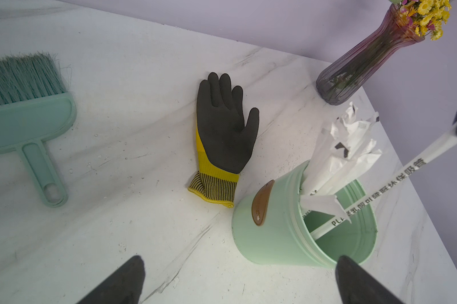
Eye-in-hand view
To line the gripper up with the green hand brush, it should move 26.5 cm to the left and 3.8 cm up.
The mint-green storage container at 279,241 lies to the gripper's right.
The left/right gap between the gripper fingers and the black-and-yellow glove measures 3.0 cm to the left.
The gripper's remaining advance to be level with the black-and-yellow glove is 24.7 cm.
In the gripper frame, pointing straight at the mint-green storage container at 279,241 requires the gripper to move down.
